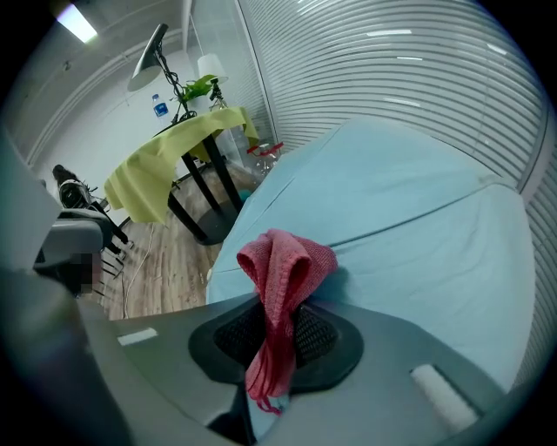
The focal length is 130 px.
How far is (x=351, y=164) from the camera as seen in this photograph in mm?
149

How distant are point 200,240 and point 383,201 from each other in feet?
4.059

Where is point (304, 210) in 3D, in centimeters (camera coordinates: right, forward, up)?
(3.2, 16.3, 1.7)

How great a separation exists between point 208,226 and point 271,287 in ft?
4.178

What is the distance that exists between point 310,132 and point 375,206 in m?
0.664

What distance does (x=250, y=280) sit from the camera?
0.560 ft

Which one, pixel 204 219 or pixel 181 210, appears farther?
pixel 204 219

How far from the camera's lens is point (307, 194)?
174 millimetres

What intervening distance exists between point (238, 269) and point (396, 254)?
0.200 meters

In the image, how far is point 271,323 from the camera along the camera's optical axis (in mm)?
80

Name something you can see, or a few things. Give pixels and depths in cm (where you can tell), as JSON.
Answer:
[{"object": "umbrella", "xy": [419, 209]}, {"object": "cloth", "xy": [286, 260], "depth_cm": 8.1}]

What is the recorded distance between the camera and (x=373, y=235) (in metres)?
0.097

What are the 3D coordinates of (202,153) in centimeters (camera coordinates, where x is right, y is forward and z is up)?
(-75.8, 110.2, 69.2)

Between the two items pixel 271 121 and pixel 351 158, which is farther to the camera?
pixel 271 121

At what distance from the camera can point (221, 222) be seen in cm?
115.7

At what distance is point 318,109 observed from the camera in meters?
0.462

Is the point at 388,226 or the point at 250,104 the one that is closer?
the point at 388,226

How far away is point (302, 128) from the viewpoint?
2.004ft
